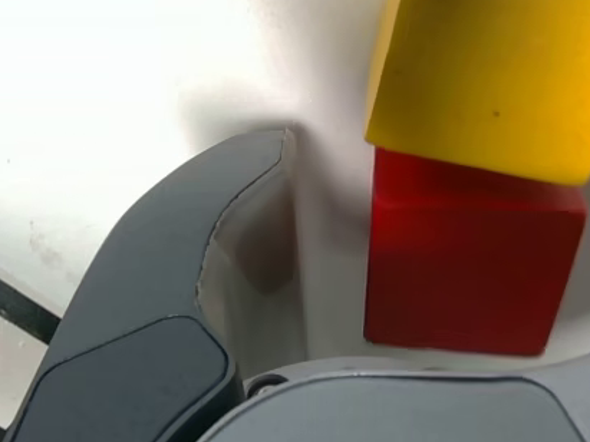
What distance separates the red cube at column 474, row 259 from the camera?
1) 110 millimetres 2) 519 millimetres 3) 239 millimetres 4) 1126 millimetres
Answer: 1)
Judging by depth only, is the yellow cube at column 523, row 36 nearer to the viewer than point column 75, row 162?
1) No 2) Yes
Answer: 2)
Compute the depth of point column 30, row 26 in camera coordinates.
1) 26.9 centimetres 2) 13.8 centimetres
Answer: 2)
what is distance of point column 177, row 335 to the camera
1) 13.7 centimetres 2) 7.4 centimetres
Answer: 2)
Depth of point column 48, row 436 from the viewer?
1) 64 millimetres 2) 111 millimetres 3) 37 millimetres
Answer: 1)
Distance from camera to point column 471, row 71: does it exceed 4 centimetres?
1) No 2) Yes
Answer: 2)
